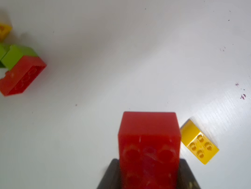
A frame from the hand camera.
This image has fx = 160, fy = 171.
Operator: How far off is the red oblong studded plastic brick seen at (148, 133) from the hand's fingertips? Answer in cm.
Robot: Roughly 3.2 cm.
